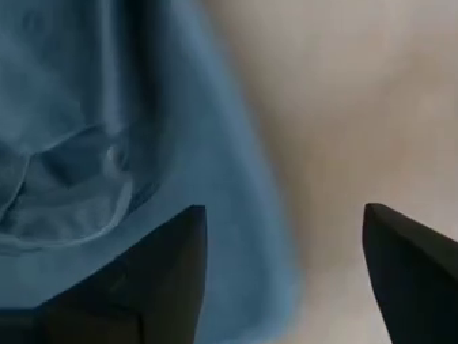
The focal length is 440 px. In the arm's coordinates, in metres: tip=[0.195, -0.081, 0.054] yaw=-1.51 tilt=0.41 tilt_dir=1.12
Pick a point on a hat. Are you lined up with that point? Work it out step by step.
Hat: pixel (34, 131)
Where the gripper would land: (326, 171)
Gap right in the picture ~ -0.110 m
Gap up in the picture ~ 0.015 m
Picture right, in the arm's axes = (cos(yaw), sin(yaw)) = (cos(-1.51), sin(-1.51)) = (0.061, -0.998)
Picture up, in the arm's axes = (-sin(yaw), cos(yaw)) = (0.998, 0.061)
Move = gap right * picture right + gap up * picture up = -0.110 * (0.061, -0.998) + 0.015 * (0.998, 0.061) = (0.008, 0.111) m
New position = tip + move = (0.195, -0.081) + (0.008, 0.111) = (0.203, 0.030) m
Distance to move = sqrt(0.008**2 + 0.111**2) = 0.111 m
Lined up (within 0.02 m)? 0.111 >= 0.02, so no
